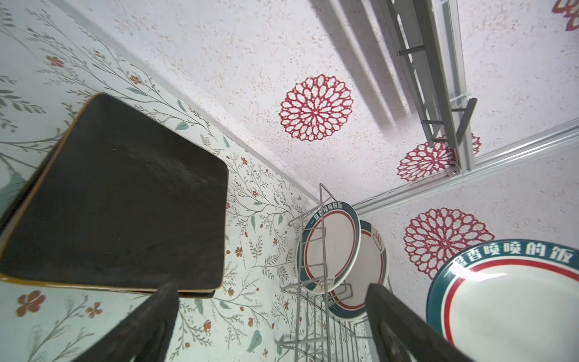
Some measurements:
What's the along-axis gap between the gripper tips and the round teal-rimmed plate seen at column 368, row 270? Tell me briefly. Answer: 22.5 centimetres ahead.
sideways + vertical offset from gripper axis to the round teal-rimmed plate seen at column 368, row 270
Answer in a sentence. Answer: The alignment correction needed for the round teal-rimmed plate seen at column 368, row 270 in the gripper's frame is 20.0 centimetres right and 25.1 centimetres down.
